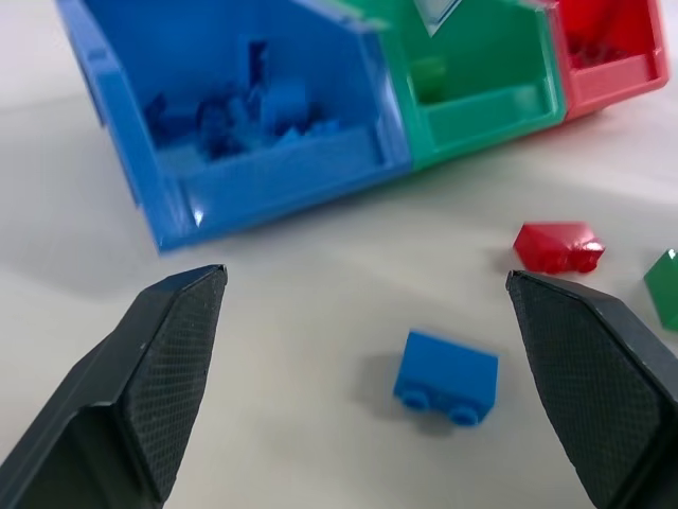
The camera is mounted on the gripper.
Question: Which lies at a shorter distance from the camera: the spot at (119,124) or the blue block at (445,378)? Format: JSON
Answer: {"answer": "blue block at (445,378)"}

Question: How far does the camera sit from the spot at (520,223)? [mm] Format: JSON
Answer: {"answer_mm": 217}

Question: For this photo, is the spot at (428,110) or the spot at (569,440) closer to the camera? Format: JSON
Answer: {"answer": "spot at (569,440)"}

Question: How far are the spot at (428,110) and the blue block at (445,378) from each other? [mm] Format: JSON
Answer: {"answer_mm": 134}

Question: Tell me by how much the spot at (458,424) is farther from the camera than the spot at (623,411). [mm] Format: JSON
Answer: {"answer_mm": 69}

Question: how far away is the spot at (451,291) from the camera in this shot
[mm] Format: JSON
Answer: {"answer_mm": 181}

